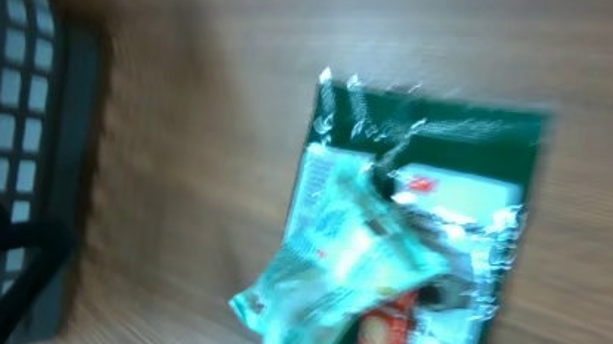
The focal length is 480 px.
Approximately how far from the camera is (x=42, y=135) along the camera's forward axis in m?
0.434

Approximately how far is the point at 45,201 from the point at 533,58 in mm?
414

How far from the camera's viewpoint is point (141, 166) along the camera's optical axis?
0.420 meters

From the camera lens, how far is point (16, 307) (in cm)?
19.0

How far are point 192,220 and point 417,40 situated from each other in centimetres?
21.3

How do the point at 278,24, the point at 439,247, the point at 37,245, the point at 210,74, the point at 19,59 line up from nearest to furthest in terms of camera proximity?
the point at 37,245 → the point at 439,247 → the point at 278,24 → the point at 210,74 → the point at 19,59

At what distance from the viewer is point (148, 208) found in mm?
409

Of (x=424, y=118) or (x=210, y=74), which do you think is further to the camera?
(x=210, y=74)

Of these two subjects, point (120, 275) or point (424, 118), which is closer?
point (424, 118)

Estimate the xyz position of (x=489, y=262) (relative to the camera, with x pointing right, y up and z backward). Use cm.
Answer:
(9.1, -4.5, -22.9)

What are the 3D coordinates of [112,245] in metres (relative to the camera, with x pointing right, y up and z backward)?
(-0.170, -0.066, -0.436)

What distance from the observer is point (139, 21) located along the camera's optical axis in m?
0.437

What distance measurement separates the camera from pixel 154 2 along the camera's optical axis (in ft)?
1.397

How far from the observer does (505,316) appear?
9.02 inches

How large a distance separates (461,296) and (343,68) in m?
0.154

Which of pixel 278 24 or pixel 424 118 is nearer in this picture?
pixel 424 118

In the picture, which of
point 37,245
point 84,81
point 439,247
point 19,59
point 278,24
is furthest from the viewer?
point 84,81

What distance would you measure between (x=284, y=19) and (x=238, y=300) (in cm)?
18.8

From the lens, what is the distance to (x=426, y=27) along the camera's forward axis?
0.888 ft

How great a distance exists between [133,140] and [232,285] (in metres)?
0.167

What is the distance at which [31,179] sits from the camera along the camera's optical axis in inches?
17.08

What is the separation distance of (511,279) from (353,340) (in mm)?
94

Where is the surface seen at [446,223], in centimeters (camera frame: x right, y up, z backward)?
(7.2, -2.7, -24.0)
